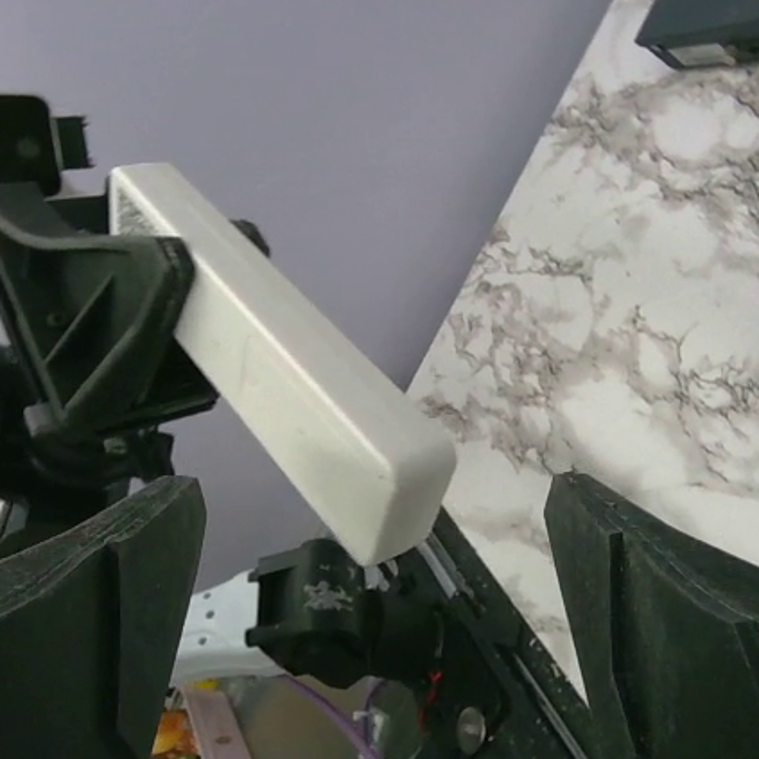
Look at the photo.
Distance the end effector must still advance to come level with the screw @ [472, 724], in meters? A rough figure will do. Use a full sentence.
Ignoring sideways offset, the screw @ [472, 724] is ahead of the fingertips along the approach axis by 0.06 meters.
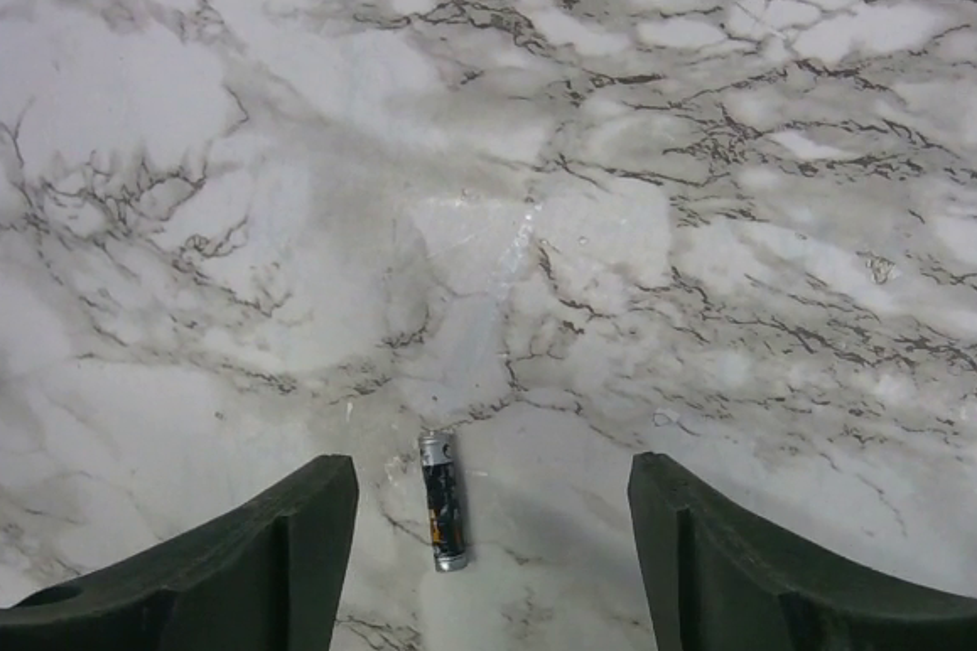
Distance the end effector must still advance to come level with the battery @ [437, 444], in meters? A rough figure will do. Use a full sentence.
Ignoring sideways offset, the battery @ [437, 444] is ahead of the fingertips along the approach axis by 0.04 meters.
